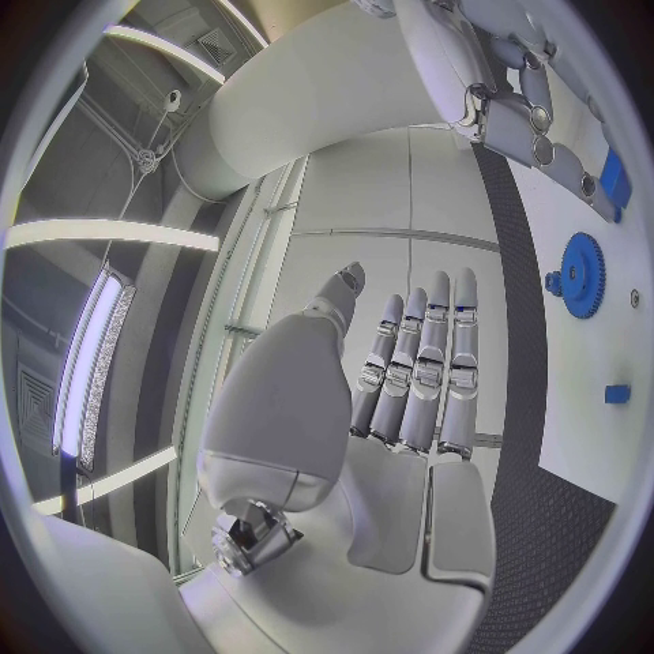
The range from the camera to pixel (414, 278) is 33.3 in.
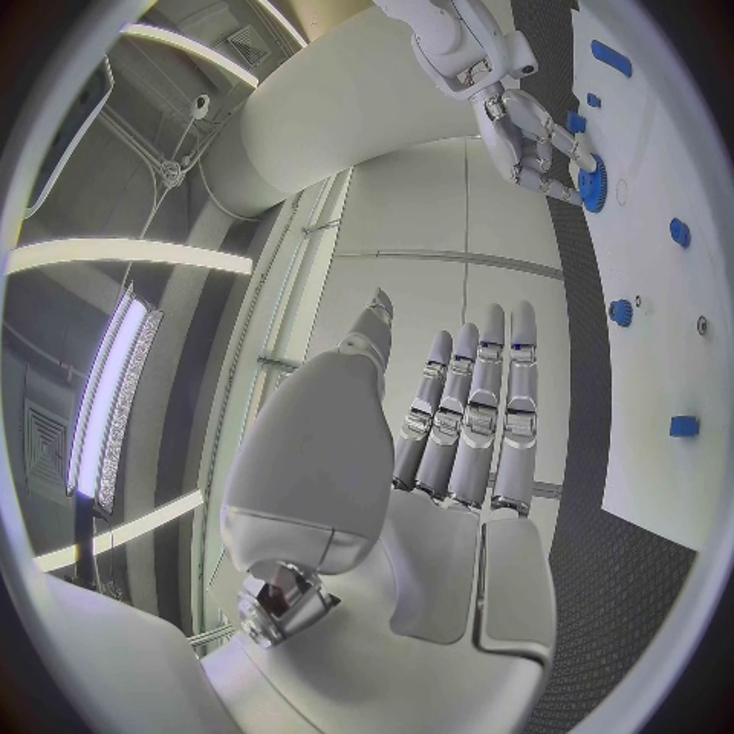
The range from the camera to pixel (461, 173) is 37.3 in.
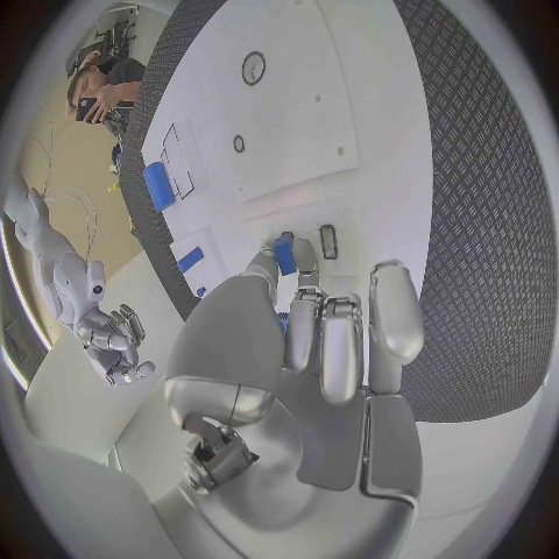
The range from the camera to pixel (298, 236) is 5.1 in.
